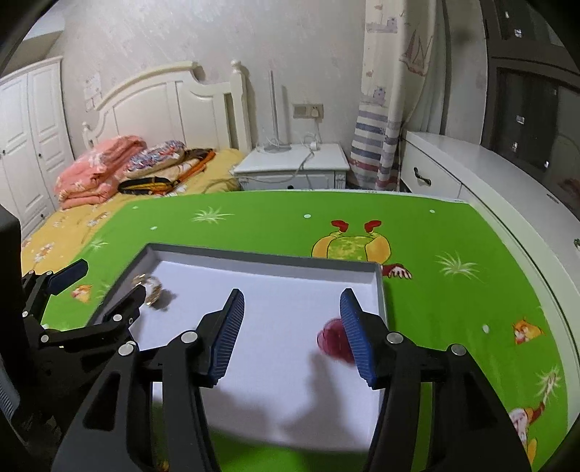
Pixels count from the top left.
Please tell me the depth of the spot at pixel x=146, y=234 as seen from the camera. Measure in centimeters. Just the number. 33.2
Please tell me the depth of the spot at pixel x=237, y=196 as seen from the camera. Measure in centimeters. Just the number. 40.4
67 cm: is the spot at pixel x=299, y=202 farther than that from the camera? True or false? false
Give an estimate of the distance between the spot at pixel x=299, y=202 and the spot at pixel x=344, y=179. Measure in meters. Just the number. 0.659
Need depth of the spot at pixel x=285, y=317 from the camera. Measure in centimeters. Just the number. 20.2
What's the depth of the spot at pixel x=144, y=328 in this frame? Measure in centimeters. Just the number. 19.0
